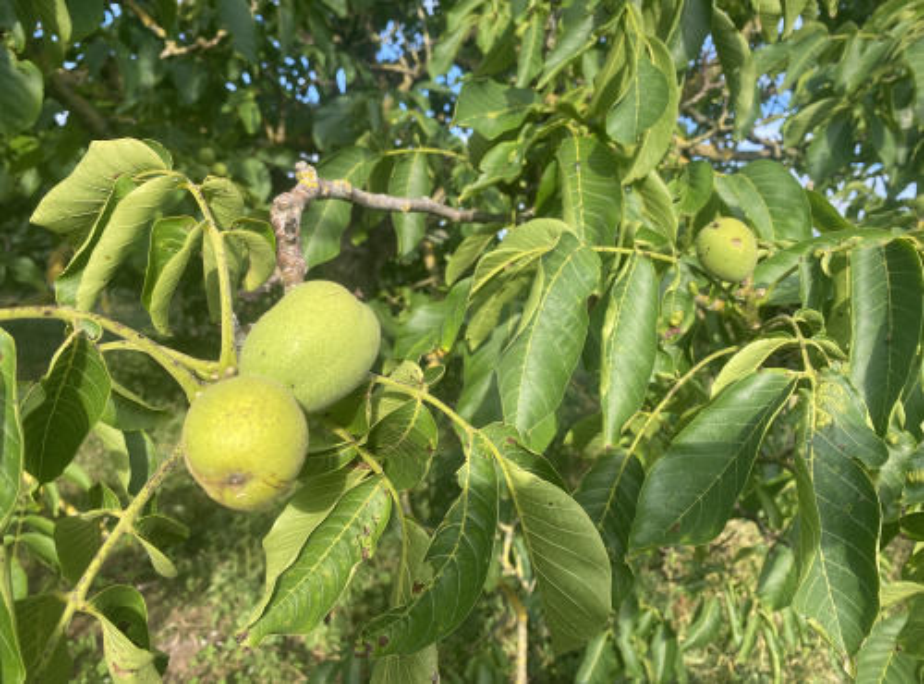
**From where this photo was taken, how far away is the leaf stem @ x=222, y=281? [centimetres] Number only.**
34.2

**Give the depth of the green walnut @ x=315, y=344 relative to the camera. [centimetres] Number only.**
34.0

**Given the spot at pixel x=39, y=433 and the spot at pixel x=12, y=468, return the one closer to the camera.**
spot at pixel x=12, y=468

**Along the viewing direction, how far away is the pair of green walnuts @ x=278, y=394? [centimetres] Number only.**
31.9

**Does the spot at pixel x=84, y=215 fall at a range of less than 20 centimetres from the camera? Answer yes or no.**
No

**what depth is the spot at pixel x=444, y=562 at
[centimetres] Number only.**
32.7

